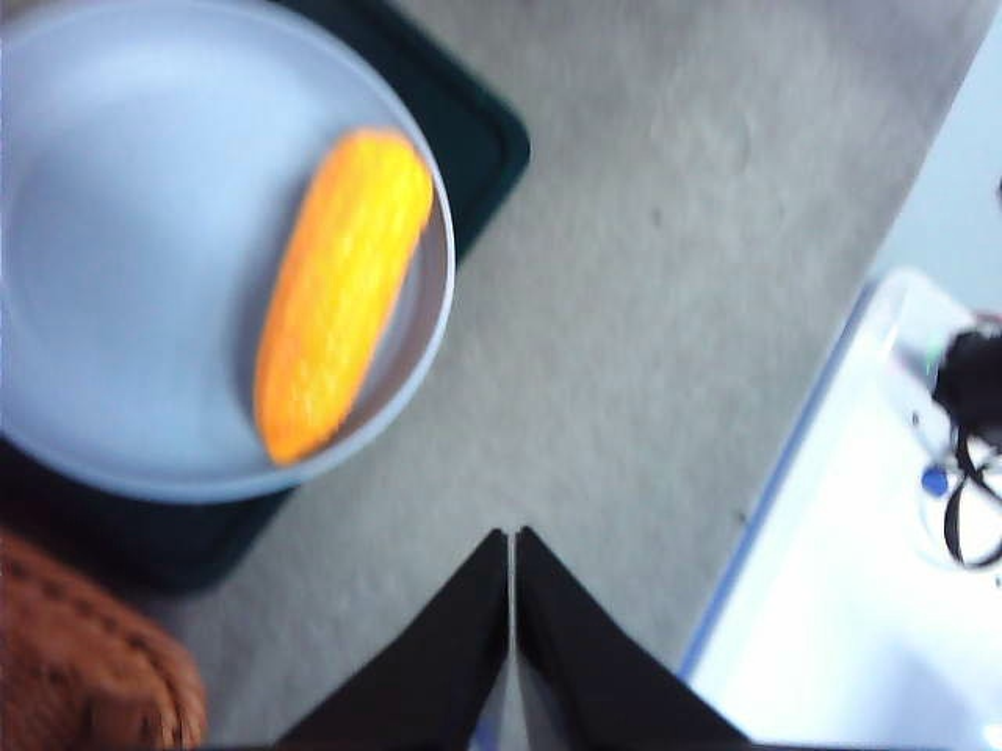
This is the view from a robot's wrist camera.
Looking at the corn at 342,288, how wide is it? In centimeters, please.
About 5 cm.
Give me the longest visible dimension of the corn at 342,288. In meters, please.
Somewhere around 0.15 m.
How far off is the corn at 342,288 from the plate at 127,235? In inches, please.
Somewhere around 4 in.
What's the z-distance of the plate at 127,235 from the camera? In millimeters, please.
304 mm, roughly.
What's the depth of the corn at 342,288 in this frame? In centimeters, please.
28 cm or so.
